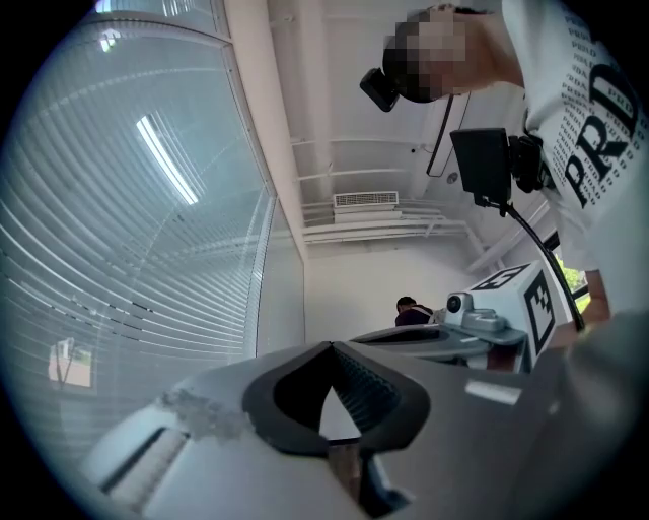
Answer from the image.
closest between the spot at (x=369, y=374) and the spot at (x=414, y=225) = spot at (x=369, y=374)
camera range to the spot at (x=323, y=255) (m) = 2.04
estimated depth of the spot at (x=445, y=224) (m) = 1.90
